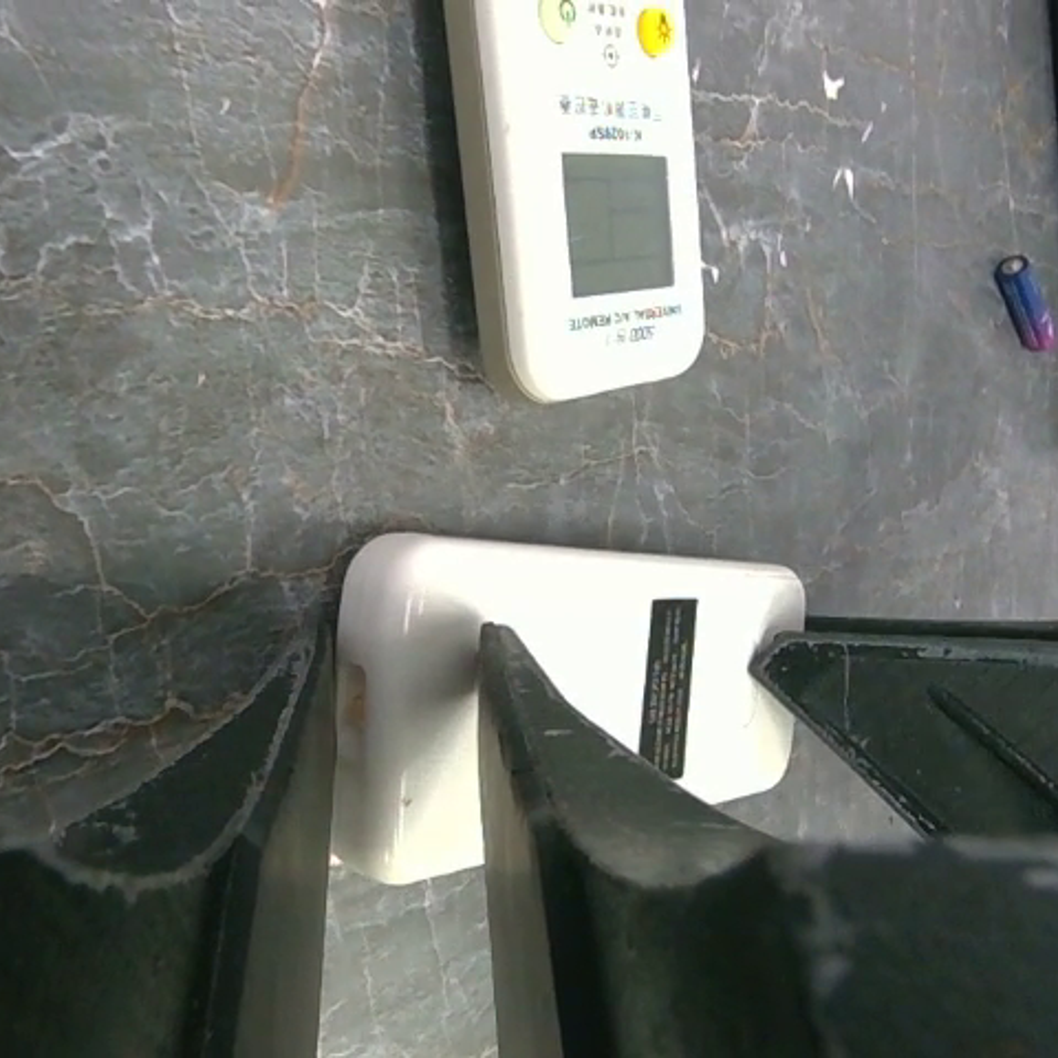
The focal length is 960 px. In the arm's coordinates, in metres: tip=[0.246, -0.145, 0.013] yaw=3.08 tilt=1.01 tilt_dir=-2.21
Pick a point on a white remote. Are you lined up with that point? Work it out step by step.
White remote: at (571, 78)
Going straight down, the gripper lands at: (408, 650)
Offset right in the image ≈ 0.026 m
Offset up in the image ≈ 0.089 m
Image right, in the arm's axes = (cos(yaw), sin(yaw)) = (cos(3.08), sin(3.08)) = (-0.998, 0.062)
Image up, in the arm's axes = (-sin(yaw), cos(yaw)) = (-0.062, -0.998)
Move = offset right × image right + offset up × image up = 0.026 × (-0.998, 0.062) + 0.089 × (-0.062, -0.998) = (-0.031, -0.087) m
Target = tip + move = (0.246, -0.145) + (-0.031, -0.087) = (0.215, -0.232) m
Length of the move = √((-0.031)² + (-0.087)²) = 0.092 m
Lined up (within 0.02 m)? 0.092 ≥ 0.02, so no
